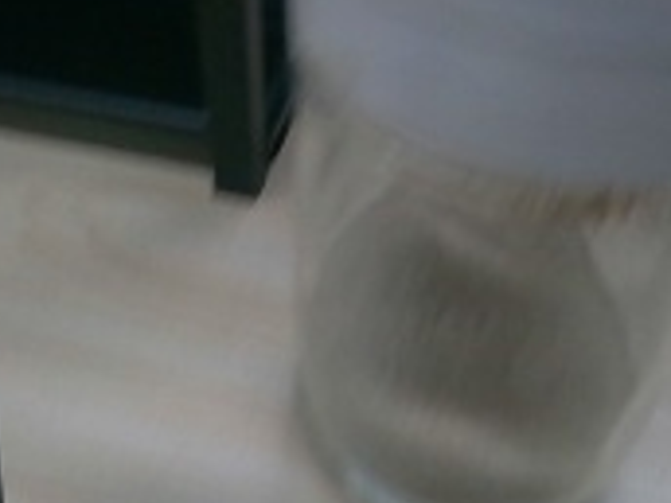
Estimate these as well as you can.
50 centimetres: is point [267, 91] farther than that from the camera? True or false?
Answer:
false
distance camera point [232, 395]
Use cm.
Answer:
approx. 18.5 centimetres
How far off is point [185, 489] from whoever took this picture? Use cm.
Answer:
approx. 16.8 centimetres
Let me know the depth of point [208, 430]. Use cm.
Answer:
approx. 17.9 centimetres
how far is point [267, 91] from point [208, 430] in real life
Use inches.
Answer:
approx. 3.4 inches
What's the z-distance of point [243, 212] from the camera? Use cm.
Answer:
approx. 22.6 centimetres
